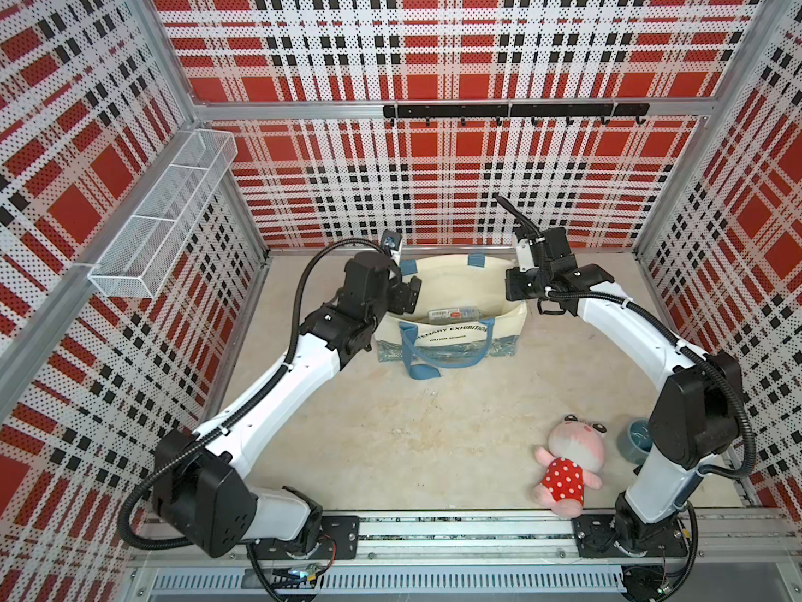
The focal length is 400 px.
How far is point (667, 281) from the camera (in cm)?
115.4
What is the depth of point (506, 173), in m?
1.088
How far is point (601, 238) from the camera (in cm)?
124.5
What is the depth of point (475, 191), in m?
1.139
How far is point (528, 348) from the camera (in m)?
1.016
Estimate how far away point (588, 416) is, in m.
0.900
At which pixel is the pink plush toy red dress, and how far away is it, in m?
(573, 456), 0.786 m
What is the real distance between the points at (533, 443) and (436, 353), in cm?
30.2
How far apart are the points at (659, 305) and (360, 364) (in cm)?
87.2
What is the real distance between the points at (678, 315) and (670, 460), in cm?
70.6
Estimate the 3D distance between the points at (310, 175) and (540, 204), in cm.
65.5
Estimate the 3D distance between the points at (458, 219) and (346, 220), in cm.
34.0
